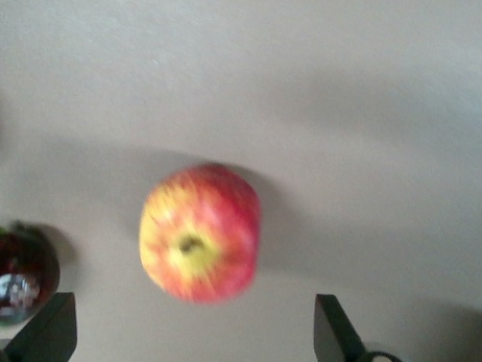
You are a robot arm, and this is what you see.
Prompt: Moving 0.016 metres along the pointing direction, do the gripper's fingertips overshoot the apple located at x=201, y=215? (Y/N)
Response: N.

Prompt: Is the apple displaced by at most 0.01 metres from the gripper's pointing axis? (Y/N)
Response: N.

